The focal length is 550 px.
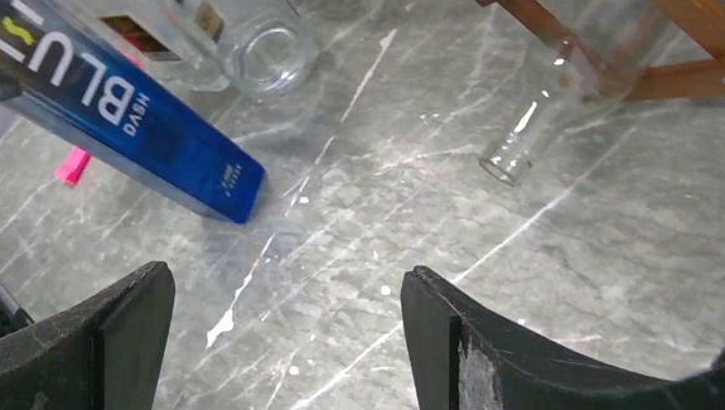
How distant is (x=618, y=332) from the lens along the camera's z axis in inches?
13.60

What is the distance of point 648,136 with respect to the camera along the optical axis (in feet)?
1.25

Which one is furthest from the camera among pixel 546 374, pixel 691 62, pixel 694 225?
pixel 694 225

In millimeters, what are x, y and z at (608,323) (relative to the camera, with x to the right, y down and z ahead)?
(149, 73, 349)

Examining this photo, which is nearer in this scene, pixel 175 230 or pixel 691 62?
pixel 691 62

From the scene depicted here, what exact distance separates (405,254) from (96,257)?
0.34 metres

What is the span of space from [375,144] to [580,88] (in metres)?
0.18

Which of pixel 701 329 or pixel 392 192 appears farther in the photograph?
pixel 392 192

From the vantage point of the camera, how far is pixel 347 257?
17.17 inches

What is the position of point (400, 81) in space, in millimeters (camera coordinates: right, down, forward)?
(31, -106, 477)

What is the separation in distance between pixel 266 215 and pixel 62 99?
0.21 m

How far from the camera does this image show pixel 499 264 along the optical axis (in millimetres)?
388

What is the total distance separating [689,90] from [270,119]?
337mm

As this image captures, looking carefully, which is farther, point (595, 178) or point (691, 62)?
point (595, 178)

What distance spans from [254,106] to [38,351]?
1.564 feet

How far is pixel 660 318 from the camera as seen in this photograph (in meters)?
0.34

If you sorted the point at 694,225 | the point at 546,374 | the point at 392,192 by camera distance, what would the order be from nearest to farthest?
the point at 546,374 → the point at 694,225 → the point at 392,192

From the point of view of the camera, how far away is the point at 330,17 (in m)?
0.54

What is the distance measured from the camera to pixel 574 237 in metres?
0.38

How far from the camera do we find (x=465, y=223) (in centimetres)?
40.7

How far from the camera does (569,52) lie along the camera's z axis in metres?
0.32

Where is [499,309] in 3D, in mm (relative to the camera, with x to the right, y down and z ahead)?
(91, 70, 377)

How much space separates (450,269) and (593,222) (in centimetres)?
9.8
